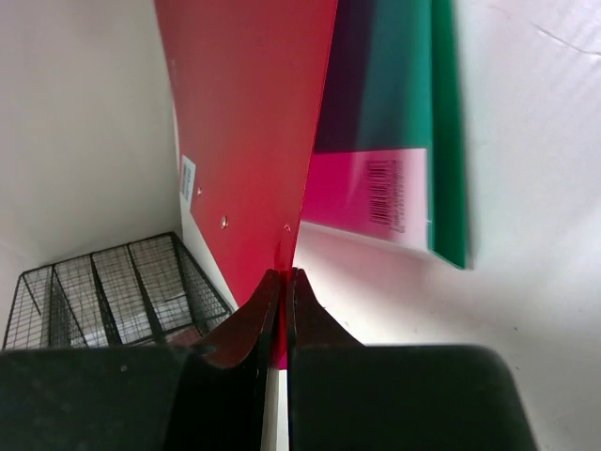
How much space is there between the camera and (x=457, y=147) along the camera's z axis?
136 mm

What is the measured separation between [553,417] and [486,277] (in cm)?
5.5

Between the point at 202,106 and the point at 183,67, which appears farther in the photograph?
the point at 183,67

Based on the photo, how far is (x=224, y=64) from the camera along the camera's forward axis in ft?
0.74

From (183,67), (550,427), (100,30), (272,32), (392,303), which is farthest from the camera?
(100,30)

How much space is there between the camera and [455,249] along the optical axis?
0.487 feet

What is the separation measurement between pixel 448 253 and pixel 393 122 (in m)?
0.06

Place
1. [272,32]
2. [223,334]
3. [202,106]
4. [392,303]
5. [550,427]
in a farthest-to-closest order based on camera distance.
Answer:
[202,106]
[392,303]
[272,32]
[550,427]
[223,334]

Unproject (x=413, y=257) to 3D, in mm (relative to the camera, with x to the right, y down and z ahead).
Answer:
(52, 14, 173)

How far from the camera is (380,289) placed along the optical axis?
0.20 m

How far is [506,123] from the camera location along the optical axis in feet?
0.39

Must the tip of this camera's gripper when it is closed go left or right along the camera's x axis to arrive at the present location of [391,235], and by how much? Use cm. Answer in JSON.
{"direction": "right", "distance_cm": 4.2}

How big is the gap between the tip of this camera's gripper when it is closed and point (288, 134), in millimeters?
64

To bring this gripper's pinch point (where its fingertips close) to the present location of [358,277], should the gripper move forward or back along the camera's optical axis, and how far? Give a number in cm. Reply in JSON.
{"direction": "forward", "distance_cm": 6.8}

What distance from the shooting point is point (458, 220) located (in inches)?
5.67

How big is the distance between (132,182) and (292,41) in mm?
488

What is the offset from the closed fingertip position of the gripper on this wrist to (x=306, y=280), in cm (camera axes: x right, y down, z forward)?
(0.7, -0.1, -2.2)

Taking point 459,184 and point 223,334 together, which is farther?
point 459,184

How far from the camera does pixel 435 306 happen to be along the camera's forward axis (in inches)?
6.70

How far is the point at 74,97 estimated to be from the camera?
43.2 centimetres

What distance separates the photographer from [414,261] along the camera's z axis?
0.17 meters

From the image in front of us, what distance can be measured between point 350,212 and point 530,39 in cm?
9.2

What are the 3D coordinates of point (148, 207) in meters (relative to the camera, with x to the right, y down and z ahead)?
(-0.261, -0.036, 0.629)

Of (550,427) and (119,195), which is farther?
(119,195)

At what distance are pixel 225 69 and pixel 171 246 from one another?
0.55m

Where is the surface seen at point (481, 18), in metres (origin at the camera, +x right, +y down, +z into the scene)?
(0.057, -0.066, 0.116)

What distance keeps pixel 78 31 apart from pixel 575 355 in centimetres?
49.2
